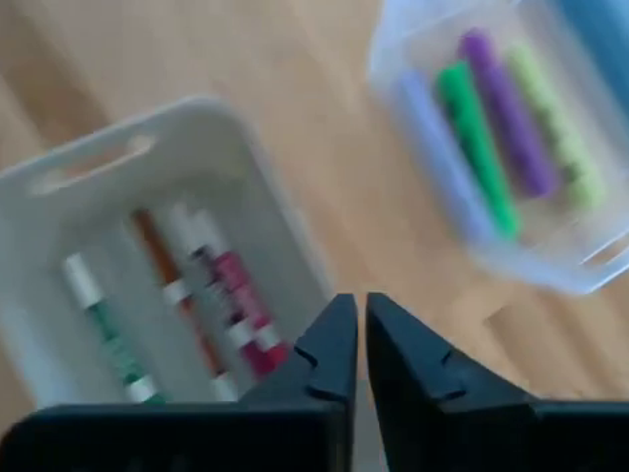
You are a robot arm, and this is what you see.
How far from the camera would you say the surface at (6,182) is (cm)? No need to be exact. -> around 20 cm
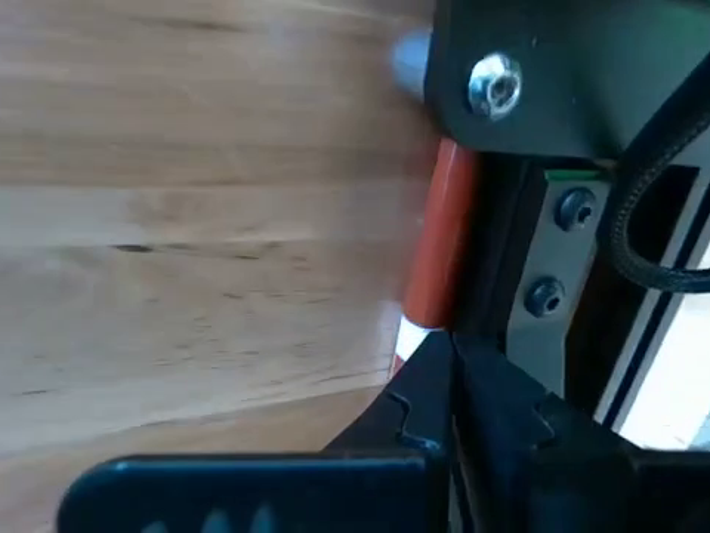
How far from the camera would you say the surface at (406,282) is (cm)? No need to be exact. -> around 13 cm
